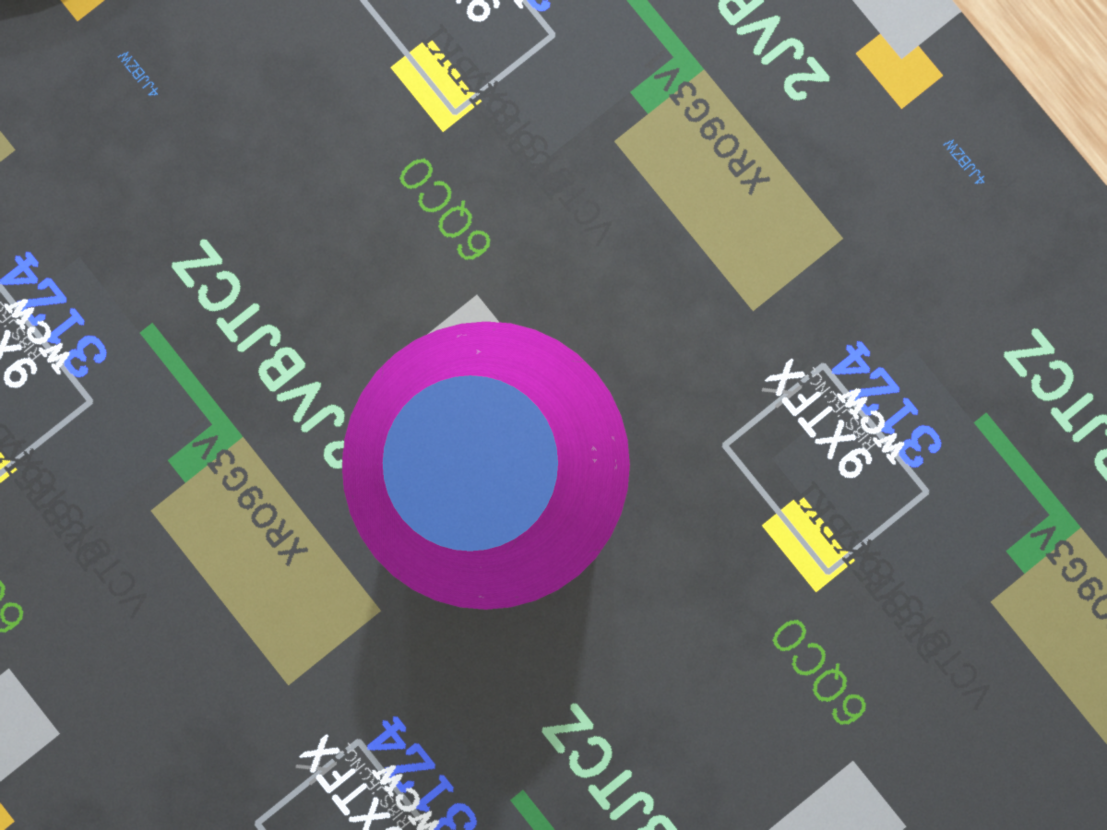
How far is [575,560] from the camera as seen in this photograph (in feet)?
0.825

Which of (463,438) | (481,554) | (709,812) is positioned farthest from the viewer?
(709,812)

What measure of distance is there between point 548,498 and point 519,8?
0.701 feet

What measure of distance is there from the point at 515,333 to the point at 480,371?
22 mm

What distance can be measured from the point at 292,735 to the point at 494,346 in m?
0.171

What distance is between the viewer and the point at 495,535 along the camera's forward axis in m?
0.210

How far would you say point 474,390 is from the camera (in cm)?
21.1

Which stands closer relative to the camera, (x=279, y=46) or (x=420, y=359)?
(x=420, y=359)

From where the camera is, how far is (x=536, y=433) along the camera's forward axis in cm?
21.1

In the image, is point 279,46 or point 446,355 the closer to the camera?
point 446,355

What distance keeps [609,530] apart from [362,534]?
0.051 m

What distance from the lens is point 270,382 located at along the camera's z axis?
1.207 ft

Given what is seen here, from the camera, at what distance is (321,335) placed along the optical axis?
0.369m

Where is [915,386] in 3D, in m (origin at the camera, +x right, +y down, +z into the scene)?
(0.108, -0.008, 0.368)

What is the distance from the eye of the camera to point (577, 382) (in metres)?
0.250

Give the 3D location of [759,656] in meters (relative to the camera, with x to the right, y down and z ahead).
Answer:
(0.061, 0.071, 0.364)

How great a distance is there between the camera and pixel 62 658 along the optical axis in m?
0.364

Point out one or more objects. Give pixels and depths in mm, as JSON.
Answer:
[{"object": "bottle", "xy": [485, 465], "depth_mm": 210}]
